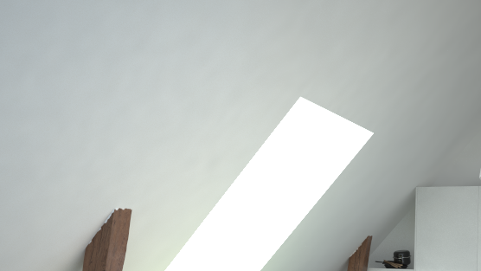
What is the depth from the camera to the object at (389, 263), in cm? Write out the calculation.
Edge pixels: (375, 263), (407, 265)
Actual size across the line of sight ≈ 33.3 cm
Size in the image = sqrt((407 - 375)^2 + (265 - 263)^2) = 32 px
Focal length ≈ 770 px
Depth = focal length * actual size / size in the image = 770 * 33.3 / 32 = 801.3 cm
